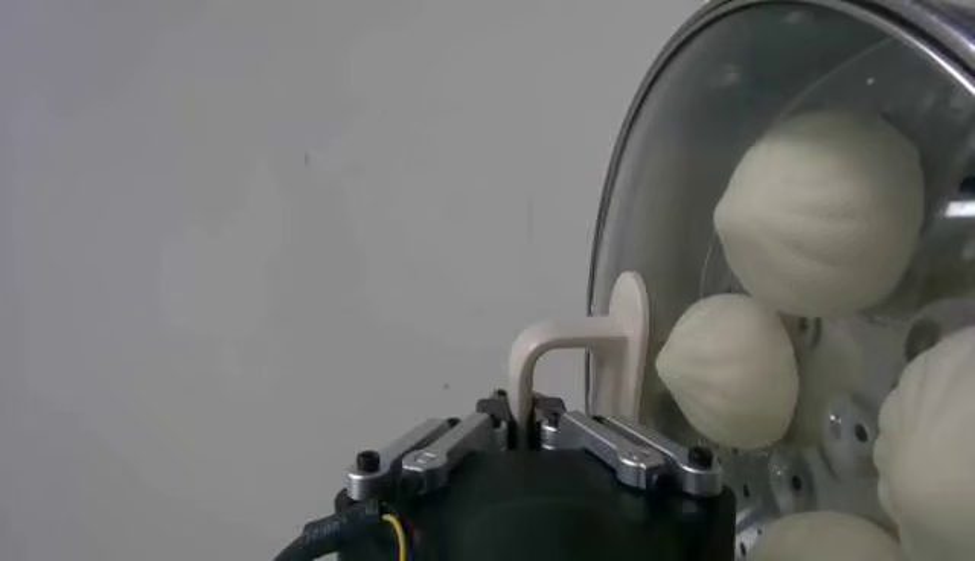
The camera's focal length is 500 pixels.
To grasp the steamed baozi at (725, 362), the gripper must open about 0.061 metres.
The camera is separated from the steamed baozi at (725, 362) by 0.233 metres.
